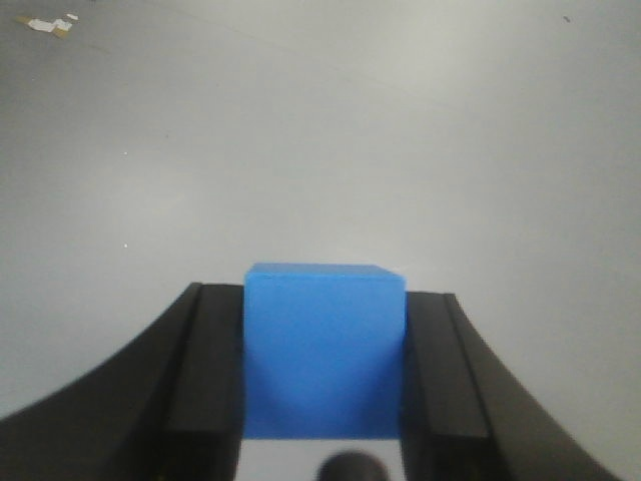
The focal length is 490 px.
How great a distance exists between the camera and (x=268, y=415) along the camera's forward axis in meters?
0.105

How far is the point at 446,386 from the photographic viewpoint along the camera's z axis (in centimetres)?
8.3

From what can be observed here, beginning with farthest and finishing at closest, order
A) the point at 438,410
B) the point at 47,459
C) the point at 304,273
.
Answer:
the point at 304,273 → the point at 438,410 → the point at 47,459

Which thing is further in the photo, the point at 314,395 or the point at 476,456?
the point at 314,395

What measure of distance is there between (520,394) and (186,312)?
62mm

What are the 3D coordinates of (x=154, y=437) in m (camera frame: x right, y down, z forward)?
(-0.021, 0.030, 0.068)

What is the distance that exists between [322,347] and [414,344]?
0.019m

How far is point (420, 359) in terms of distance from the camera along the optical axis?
0.091m

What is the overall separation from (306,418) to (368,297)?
0.030m

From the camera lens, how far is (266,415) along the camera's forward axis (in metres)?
0.105

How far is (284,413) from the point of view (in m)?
0.105

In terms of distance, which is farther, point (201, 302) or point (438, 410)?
point (201, 302)

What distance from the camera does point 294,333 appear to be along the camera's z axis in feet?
0.332

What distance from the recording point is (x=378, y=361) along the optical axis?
4.02 inches

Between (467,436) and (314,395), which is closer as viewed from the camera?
(467,436)

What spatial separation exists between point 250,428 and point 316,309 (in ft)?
0.098

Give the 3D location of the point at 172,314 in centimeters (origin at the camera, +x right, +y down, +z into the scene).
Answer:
(-2.7, 1.9, 9.7)

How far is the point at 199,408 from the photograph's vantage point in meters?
0.074

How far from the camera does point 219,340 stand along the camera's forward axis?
9.0 cm

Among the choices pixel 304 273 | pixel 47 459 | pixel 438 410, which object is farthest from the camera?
pixel 304 273

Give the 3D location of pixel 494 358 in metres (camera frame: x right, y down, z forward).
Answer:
(0.035, 0.027, 0.095)

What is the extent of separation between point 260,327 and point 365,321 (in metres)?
0.021

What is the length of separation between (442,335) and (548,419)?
0.079 feet
